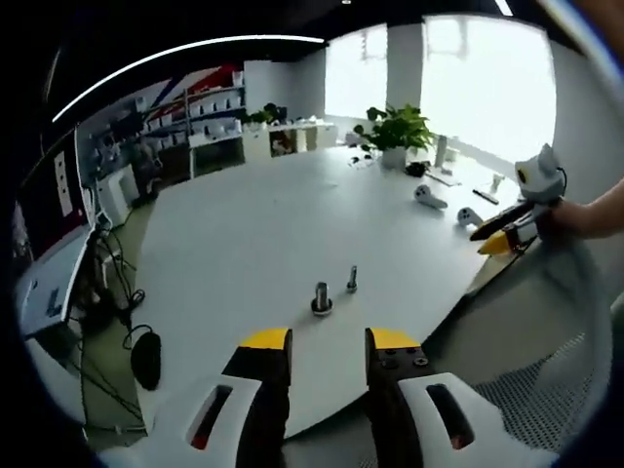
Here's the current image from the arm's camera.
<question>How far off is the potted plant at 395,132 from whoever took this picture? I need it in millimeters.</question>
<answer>878</answer>
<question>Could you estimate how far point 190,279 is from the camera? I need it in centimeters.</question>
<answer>38</answer>
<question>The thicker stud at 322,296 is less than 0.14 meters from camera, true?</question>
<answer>No</answer>
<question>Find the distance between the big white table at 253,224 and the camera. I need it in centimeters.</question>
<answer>55</answer>
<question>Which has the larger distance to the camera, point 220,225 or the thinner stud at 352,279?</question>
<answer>point 220,225</answer>
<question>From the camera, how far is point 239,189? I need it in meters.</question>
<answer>0.77</answer>
